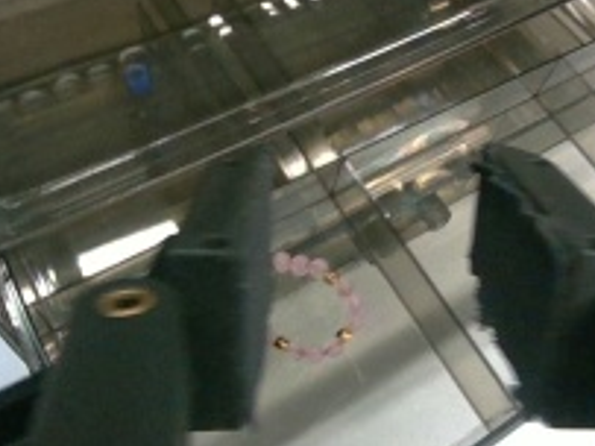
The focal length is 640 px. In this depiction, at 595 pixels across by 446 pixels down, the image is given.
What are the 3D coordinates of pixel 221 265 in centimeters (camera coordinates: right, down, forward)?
(-0.9, 0.5, 7.8)

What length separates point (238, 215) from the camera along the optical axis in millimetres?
87

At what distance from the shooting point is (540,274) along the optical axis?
8.0 centimetres

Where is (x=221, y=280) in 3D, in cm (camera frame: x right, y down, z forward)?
(-0.9, 0.7, 7.9)

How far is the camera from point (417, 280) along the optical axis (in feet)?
0.760

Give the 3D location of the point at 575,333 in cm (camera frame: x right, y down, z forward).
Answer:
(3.4, 1.3, 7.8)

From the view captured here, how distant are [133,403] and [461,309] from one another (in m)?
0.184

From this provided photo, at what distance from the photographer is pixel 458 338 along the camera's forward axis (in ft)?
0.732

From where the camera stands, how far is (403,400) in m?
0.212

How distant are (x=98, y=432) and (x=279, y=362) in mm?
161

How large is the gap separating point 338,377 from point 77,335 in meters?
0.155

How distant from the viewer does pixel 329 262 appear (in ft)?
0.743

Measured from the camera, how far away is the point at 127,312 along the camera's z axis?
2.84 inches

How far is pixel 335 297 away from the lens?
0.226m

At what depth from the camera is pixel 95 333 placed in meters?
0.068
